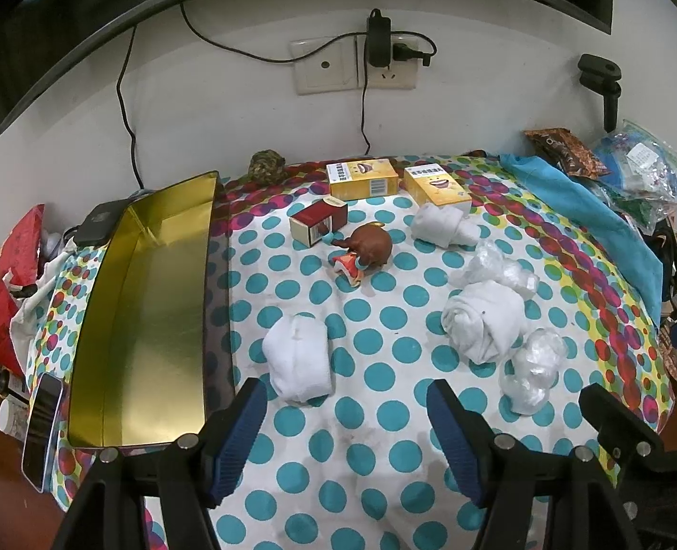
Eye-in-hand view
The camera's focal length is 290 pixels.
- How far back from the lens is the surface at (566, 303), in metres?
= 0.240
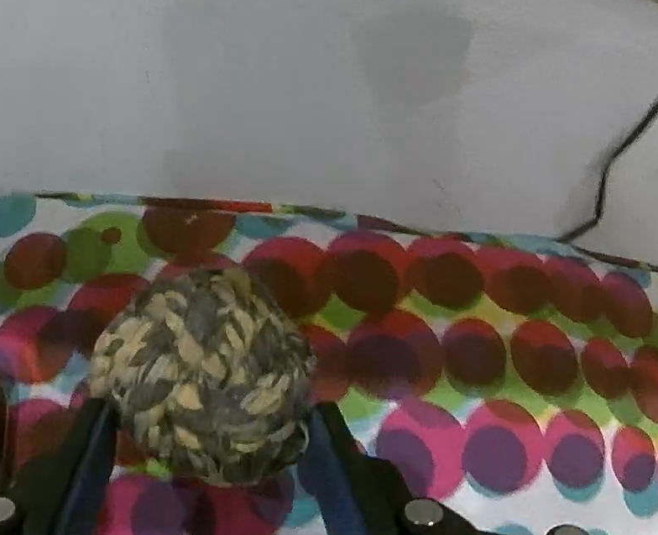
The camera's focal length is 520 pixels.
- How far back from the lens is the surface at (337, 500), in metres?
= 0.087
